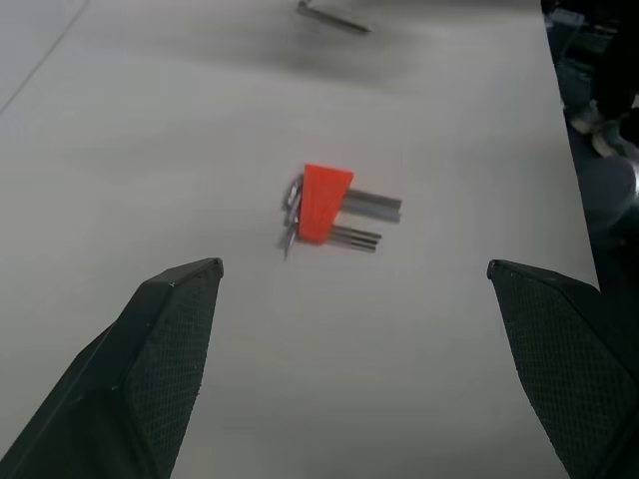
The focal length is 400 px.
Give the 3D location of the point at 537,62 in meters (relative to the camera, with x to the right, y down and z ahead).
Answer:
(0.171, -0.142, 0.306)

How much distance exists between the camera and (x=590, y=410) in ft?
0.211

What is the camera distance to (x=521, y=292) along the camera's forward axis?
0.287 ft

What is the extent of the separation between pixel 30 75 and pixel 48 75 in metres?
0.013

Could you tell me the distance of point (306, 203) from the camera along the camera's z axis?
22.7cm

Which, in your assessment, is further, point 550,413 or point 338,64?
point 338,64

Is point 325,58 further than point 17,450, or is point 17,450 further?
point 325,58

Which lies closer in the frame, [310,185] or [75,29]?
[310,185]

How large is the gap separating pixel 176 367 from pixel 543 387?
7.1 cm

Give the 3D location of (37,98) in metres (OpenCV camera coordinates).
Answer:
(-0.200, -0.103, 0.276)

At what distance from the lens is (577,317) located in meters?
0.068

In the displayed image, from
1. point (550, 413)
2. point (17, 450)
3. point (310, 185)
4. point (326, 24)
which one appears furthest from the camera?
point (326, 24)

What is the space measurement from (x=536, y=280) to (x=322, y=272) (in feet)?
0.444

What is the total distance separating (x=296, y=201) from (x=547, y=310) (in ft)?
0.555

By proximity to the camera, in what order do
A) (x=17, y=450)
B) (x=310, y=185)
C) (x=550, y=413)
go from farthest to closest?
(x=310, y=185)
(x=550, y=413)
(x=17, y=450)

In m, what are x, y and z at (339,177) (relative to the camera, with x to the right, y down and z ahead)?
(0.012, -0.039, 0.236)

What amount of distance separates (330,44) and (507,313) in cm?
27.2

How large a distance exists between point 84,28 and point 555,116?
36.9 centimetres

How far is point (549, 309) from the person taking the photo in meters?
0.076

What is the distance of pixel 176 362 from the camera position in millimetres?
72

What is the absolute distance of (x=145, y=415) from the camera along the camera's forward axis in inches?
2.40

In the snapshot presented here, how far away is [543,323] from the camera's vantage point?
0.079m

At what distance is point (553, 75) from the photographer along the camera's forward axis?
298 mm
